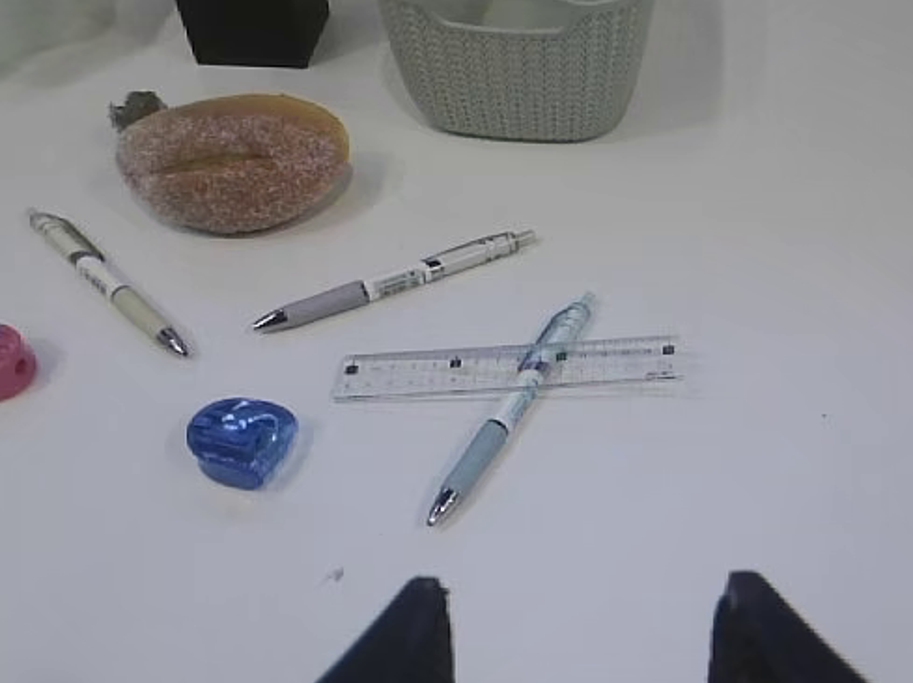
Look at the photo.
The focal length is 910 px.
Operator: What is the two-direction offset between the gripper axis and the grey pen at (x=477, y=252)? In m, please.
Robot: The in-plane displacement from the gripper axis to the grey pen at (x=477, y=252) amounts to 0.045 m left and 0.049 m down.
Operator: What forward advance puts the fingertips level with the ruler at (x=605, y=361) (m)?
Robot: I'd say 0.299 m.
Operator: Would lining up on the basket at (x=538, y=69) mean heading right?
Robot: No
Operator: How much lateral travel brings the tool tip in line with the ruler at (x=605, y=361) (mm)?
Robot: From here, 19 mm right.
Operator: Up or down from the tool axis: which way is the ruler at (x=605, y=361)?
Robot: To aim directly at the ruler at (x=605, y=361), the end effector must shift, in its own frame, down.
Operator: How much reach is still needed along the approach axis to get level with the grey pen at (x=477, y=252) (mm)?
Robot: Looks like 365 mm.
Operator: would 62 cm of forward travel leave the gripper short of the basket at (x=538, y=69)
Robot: No
